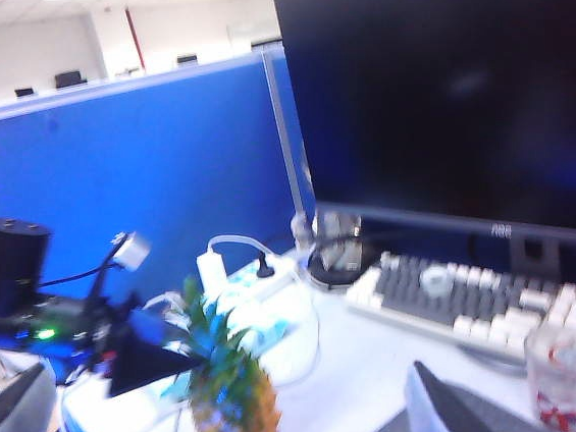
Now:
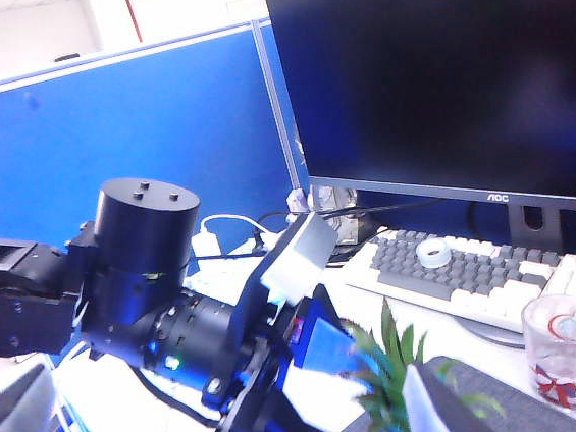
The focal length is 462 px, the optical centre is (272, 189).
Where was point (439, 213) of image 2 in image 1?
[441, 241]
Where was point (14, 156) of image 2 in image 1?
[33, 176]
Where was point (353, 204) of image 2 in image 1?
[357, 229]
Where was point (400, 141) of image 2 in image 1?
[407, 172]
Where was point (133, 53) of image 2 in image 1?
[149, 80]
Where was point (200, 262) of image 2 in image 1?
[204, 281]
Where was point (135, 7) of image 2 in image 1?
[137, 28]
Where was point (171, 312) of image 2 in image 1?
moved
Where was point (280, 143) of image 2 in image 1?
[286, 169]
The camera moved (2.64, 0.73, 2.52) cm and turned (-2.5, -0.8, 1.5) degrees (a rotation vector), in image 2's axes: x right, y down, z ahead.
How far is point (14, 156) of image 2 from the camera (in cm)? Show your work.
Match in image 1: (33, 176)
Lens distortion: small
Without the rotation = (33, 176) rotated by (2.5, 0.8, -1.5) degrees = (40, 162)
Parallax in x = 40 - 14 = 26 px
Pixels from centre = 40 - 272 = -232 px
Depth = (focal length * move right - pixels from centre * move ahead) / parallax = (462 * 2.64 - (-232) * 2.52) / 26 = (1219.68 - (-584.64)) / 26 = 1804.32 / 26 = 69.4 cm
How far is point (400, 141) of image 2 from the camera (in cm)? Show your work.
Match in image 1: (407, 172)
Lens distortion: small
Without the rotation = (407, 172) rotated by (2.5, 0.8, -1.5) degrees = (414, 148)
Parallax in x = 414 - 400 = 14 px
Pixels from centre = 414 - 272 = 142 px
Depth = (focal length * move right - pixels from centre * move ahead) / parallax = (462 * 2.64 - 142 * 2.52) / 14 = (1219.68 - 357.84) / 14 = 861.84 / 14 = 61.6 cm
